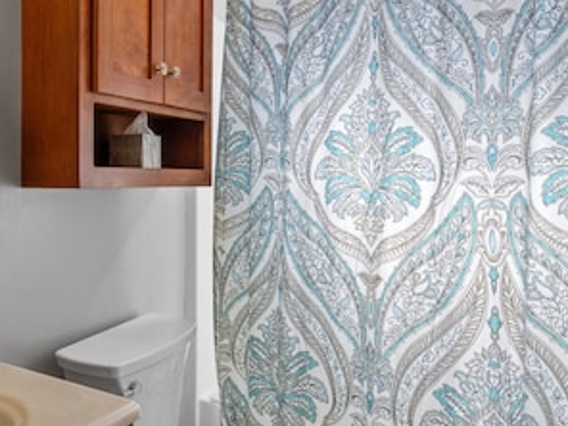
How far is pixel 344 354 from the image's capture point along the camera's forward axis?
181cm

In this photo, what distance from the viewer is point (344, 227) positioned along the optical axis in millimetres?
1793

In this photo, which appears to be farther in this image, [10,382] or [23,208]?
[23,208]

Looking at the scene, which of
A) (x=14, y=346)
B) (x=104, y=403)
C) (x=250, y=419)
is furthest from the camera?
(x=250, y=419)

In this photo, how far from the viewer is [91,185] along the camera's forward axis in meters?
1.21

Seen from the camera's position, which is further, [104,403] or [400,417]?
[400,417]

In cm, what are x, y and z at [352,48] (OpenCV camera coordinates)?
(19, -50, 176)

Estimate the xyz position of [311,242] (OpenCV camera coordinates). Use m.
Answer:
(0.07, 0.09, 1.83)

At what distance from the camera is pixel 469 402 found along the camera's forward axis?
1699 mm

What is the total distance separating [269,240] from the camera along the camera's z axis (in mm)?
1870

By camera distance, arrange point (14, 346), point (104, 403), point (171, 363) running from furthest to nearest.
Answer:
point (171, 363)
point (14, 346)
point (104, 403)

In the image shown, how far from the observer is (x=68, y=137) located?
117 cm

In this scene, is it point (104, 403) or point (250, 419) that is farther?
point (250, 419)

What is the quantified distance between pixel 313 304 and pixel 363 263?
203 millimetres

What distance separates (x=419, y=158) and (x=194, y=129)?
657mm

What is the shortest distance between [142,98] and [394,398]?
1136mm

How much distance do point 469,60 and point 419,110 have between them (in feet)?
0.59

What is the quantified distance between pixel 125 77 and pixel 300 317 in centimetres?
96

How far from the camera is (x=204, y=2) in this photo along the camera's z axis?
5.36ft

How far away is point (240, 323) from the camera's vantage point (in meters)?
1.92

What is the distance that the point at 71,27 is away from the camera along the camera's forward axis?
3.79 feet

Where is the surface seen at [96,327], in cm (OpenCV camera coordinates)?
(-53, 33, 153)

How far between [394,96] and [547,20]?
407 millimetres
